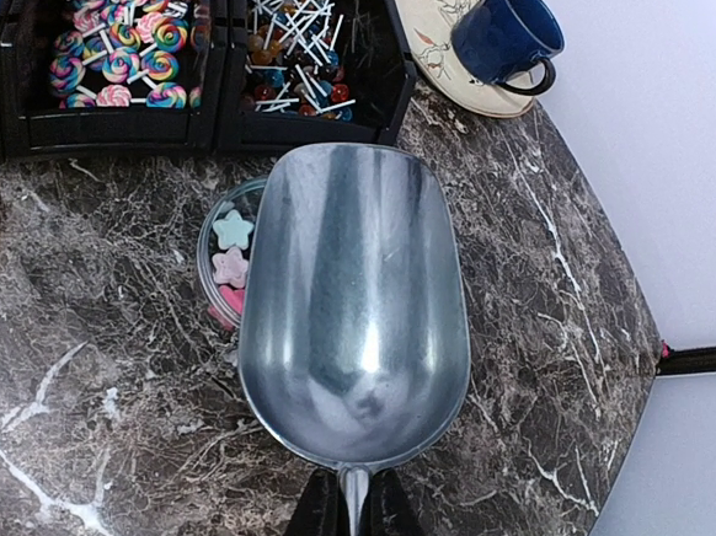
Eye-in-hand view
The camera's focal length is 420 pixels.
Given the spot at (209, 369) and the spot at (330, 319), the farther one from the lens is the spot at (209, 369).
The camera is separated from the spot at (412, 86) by 25.2 cm.
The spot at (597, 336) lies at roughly 42.9 cm from the camera.
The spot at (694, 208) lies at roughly 41.9 cm from the camera.
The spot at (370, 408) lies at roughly 10.1 cm from the camera.
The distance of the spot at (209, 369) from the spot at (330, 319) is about 15.0 cm.
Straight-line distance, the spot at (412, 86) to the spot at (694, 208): 43.2 cm.
